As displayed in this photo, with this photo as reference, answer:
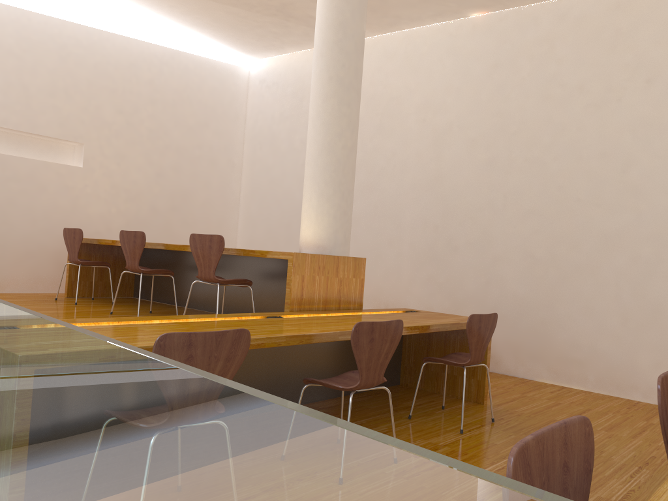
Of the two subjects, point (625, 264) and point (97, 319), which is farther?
point (625, 264)

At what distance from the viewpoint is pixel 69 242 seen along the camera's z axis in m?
5.39

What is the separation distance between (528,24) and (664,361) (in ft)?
10.5

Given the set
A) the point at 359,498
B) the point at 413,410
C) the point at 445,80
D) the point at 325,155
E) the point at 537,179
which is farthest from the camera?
the point at 445,80

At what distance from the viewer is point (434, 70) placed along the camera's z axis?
19.9 ft

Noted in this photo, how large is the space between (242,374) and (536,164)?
3.42 meters

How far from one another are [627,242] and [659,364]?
3.26ft

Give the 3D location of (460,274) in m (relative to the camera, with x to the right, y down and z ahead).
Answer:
(1.25, 0.24, 5.74)

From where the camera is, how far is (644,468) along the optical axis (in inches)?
117

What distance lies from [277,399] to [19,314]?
106 cm

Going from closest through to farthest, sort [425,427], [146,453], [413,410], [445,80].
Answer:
[146,453], [425,427], [413,410], [445,80]

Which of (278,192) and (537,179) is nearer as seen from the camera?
(537,179)

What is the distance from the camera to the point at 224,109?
7.76 metres

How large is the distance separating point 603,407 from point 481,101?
3.03m

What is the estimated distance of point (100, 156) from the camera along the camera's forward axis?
6.49m

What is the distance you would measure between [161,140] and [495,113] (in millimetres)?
3947

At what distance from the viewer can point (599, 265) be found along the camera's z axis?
489 cm

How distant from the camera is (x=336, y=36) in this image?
4690mm

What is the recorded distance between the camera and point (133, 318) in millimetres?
2782

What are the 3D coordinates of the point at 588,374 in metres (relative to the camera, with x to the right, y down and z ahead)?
(2.15, 1.05, 4.90)

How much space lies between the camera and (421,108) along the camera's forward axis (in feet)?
20.2

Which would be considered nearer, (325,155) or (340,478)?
(340,478)

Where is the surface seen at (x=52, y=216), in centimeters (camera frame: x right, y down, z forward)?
(-298, -36, 612)
